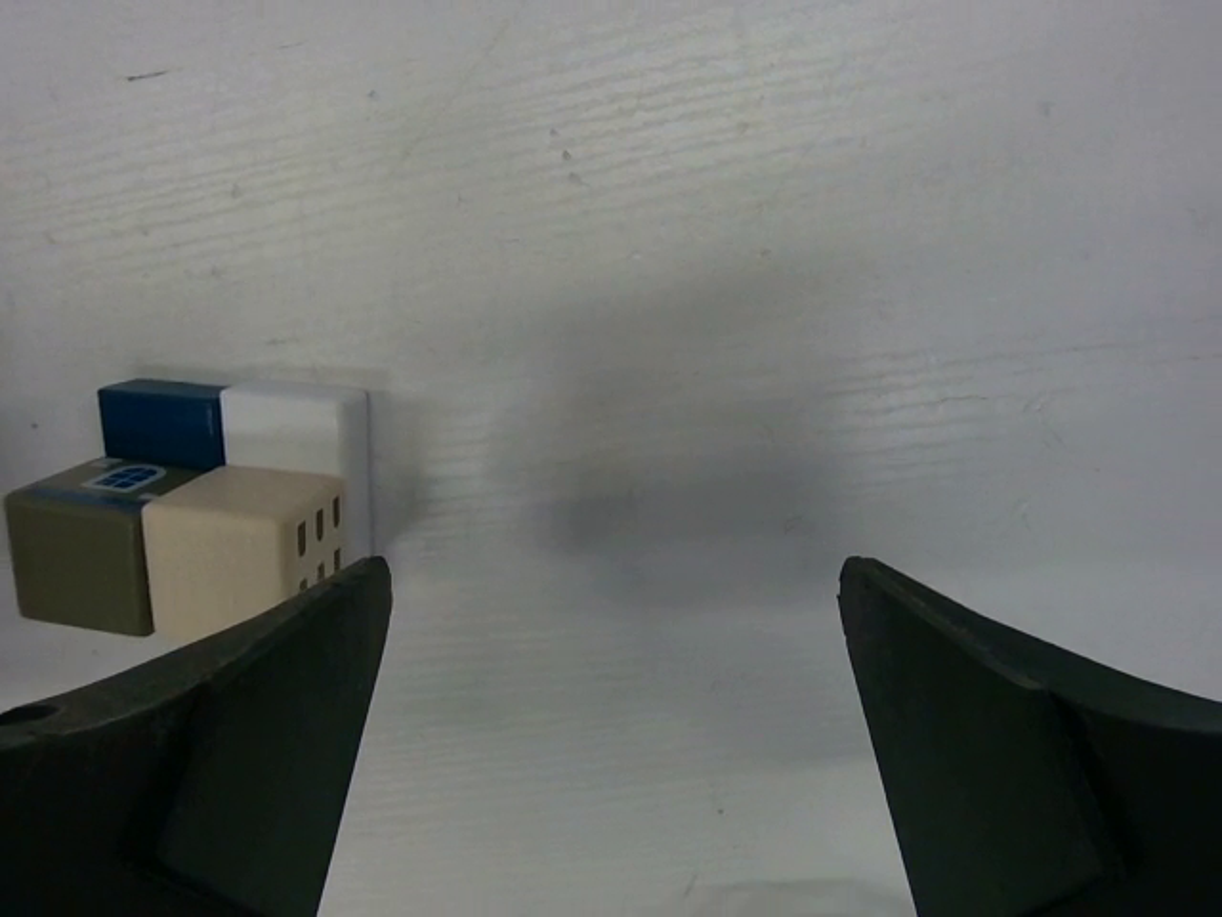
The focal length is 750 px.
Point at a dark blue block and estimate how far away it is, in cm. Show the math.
Location: (159, 421)
Edges: (101, 417), (219, 428)
Span in pixels = √((219 - 101)² + (428 - 417)²) = 119 px
Actual span ≈ 2.9 cm
Distance from the camera = focal length × actual span / span in pixels = 750 × 2.9 / 119 = 18.3 cm
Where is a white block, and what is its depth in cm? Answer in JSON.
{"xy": [281, 425], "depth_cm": 17.1}
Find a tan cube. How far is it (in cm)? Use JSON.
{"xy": [239, 539], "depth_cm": 14.9}
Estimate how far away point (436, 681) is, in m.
0.203
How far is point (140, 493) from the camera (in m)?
0.157
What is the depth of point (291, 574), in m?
0.155
